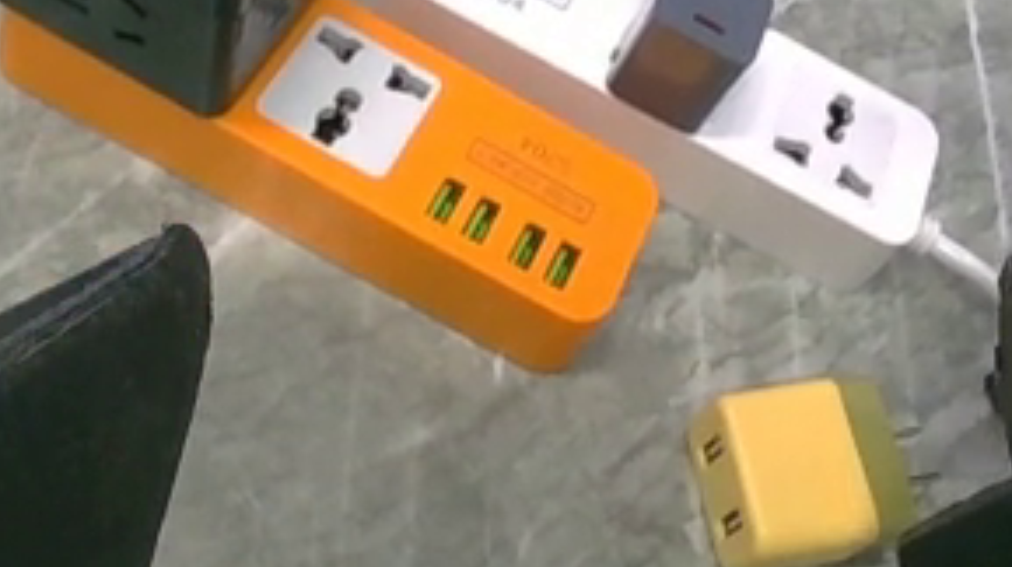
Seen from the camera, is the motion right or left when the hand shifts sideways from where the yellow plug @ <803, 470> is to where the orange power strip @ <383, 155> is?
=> Left
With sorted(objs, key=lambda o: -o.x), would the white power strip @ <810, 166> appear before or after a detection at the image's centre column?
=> Before
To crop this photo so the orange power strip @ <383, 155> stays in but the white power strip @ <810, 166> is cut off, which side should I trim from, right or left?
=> Right
